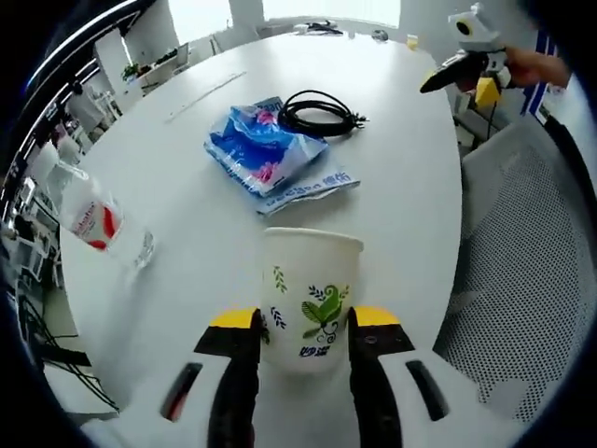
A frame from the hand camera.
> 5 inches — is the blue snack packet at 264,149 closer than that to the camera? Yes or no?
No.
> Checking: how far is the white bench at 187,196 from my camera right now? I need it in inches. A rough figure will do.
Looks like 8 inches.
> Not the pixel distance, the real one: how far is the white bench at 187,196 from the smaller wrapper at 311,186? I need it in inches. A rough figure will do.
That's roughly 6 inches.
> Check whether the distance from the camera to the paper cup at 309,297 is below 5 inches. Yes or no?
Yes.
